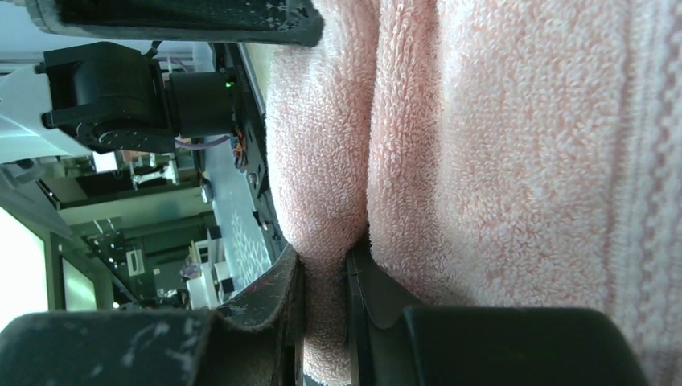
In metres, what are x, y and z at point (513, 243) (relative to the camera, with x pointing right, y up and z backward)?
(0.043, -0.012, -0.086)

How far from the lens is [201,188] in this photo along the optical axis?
75.1 centimetres

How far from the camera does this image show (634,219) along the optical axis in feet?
0.22

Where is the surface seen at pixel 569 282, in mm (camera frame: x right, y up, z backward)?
(52, -20, -79)

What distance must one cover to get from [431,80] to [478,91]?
15mm

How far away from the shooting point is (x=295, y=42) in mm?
110

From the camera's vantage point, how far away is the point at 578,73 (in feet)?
0.23

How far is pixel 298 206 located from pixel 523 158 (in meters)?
0.07

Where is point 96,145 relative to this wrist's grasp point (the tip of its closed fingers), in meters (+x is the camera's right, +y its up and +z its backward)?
(-0.202, 0.062, -0.141)

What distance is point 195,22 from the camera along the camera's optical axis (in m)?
0.11

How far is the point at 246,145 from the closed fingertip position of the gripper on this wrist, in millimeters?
228

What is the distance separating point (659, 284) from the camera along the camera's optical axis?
0.07 metres

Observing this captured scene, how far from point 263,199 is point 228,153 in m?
0.19

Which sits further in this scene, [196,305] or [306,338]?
[196,305]

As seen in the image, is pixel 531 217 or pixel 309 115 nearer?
pixel 531 217

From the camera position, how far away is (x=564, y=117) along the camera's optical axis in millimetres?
72

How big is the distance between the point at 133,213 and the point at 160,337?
5503mm

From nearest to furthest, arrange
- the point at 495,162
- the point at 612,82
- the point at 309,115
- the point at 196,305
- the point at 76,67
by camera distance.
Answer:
the point at 612,82 → the point at 495,162 → the point at 309,115 → the point at 76,67 → the point at 196,305

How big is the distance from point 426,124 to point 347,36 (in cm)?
3.5

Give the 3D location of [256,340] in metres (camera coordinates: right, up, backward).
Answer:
(-0.012, -0.020, -0.047)

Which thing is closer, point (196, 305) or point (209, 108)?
point (209, 108)

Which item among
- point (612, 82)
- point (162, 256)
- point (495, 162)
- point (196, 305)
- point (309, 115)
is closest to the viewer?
point (612, 82)

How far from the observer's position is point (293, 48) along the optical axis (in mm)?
115

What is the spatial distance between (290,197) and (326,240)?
0.063ft

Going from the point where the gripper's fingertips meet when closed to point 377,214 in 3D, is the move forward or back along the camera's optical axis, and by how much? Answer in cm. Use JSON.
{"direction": "back", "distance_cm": 3.8}

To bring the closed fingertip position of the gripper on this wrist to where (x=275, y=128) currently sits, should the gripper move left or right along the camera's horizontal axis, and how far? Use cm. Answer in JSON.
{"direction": "left", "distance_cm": 1.9}

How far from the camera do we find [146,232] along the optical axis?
4.98 meters
